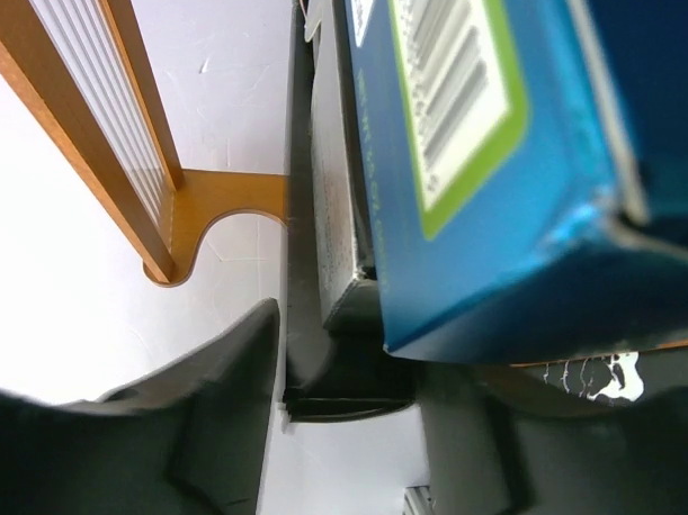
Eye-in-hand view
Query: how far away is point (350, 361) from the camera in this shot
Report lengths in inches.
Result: Estimated at 4.1 in.
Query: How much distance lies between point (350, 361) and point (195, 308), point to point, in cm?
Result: I'd say 44.0 cm.
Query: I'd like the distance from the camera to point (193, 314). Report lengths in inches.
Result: Looks like 20.1 in.
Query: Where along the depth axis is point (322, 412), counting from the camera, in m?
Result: Around 0.104 m.
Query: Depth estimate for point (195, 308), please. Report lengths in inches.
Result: It's about 20.0 in away.
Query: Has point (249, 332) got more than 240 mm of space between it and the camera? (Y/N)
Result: N
